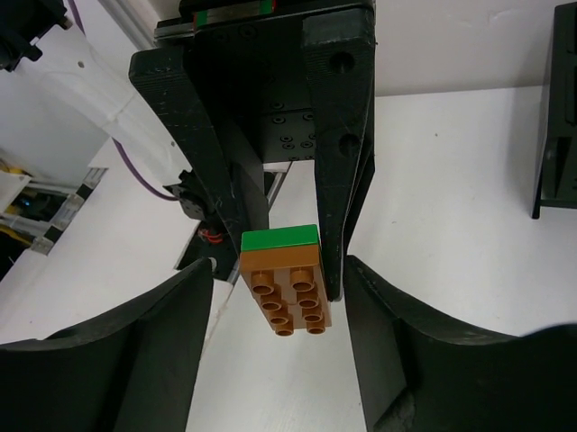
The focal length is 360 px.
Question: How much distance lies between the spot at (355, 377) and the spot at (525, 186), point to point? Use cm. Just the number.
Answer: 29.4

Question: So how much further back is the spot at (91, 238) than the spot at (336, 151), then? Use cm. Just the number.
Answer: 58.5

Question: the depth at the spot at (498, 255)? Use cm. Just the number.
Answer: 38.5

